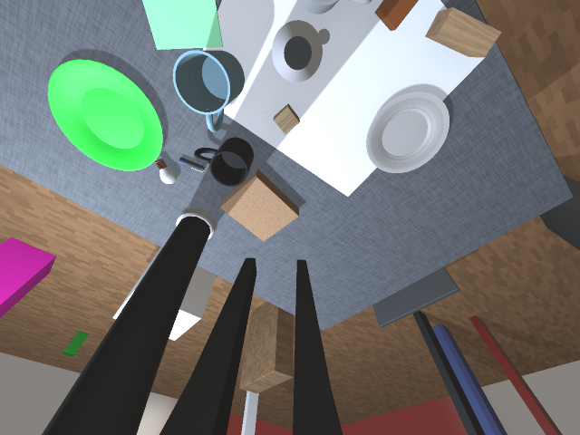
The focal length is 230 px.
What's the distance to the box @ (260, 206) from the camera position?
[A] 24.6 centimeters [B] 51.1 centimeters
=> [B]
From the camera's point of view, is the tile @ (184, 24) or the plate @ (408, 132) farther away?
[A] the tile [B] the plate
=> [B]
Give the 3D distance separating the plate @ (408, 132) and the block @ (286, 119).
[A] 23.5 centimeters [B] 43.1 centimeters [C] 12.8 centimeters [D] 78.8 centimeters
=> [A]
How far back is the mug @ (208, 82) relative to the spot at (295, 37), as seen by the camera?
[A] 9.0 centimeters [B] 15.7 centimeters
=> [B]
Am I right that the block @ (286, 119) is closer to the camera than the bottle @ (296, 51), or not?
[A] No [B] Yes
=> [A]
